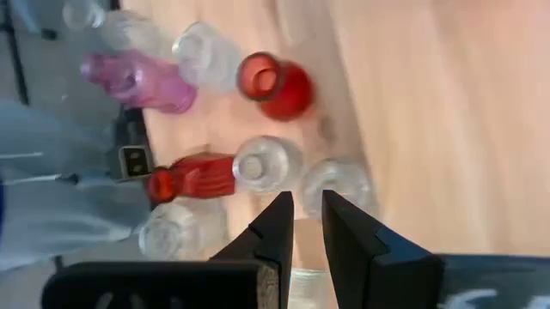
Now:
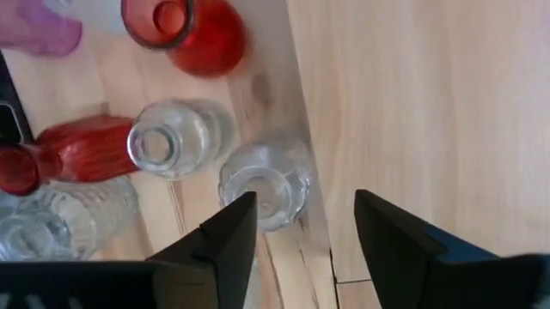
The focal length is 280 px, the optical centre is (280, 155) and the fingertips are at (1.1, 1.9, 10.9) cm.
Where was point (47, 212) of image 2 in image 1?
[173, 219]
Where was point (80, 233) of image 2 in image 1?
[193, 237]
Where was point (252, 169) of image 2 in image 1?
[321, 185]
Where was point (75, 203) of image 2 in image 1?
[189, 215]
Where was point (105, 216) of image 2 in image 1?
[208, 226]
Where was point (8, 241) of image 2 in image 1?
[147, 240]
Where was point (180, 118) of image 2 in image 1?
[270, 148]
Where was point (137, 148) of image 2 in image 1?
[239, 170]
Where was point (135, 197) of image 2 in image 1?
[225, 217]
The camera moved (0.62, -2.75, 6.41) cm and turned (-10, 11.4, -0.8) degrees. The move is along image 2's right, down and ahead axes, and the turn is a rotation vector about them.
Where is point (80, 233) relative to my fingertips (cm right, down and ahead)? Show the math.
Match in image 1: (193, 237)
Lens distortion: small
Without the rotation = (193, 237) rotated by (10, -11.4, 0.8) degrees = (131, 189)
Disparity in x = 131 - 80 = 51 px
Pixels from centre = 131 - 280 = -149 px
Depth = (focal length * move right - pixels from centre * move ahead) / disparity = (280 * 0.62 - (-149) * 6.41) / 51 = (173.6 - (-955.09)) / 51 = 1128.69 / 51 = 22.1 cm
Right of the camera: about -16.0 cm
Down from the camera: about 6.3 cm
Offset = (right, down, depth) - fingertips = (-16.0, 6.3, 22.1) - (1.1, 1.9, 10.9) = (-17.1, 4.4, 11.2) cm
If I closed now, would that point be between the fingertips? no
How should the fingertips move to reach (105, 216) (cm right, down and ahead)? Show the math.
Match in image 1: (208, 226)
Lens distortion: small
Without the rotation = (208, 226) rotated by (10, -11.4, 0.8) degrees = (147, 177)
Disparity in x = 147 - 105 = 42 px
Pixels from centre = 147 - 280 = -133 px
Depth = (focal length * move right - pixels from centre * move ahead) / disparity = (280 * 0.62 - (-133) * 6.41) / 42 = (173.6 - (-852.53)) / 42 = 1026.13 / 42 = 24.4 cm
Right of the camera: about -15.4 cm
Down from the camera: about 5.4 cm
Offset = (right, down, depth) - fingertips = (-15.4, 5.4, 24.4) - (1.1, 1.9, 10.9) = (-16.5, 3.5, 13.5) cm
If I closed now, would that point be between the fingertips? no
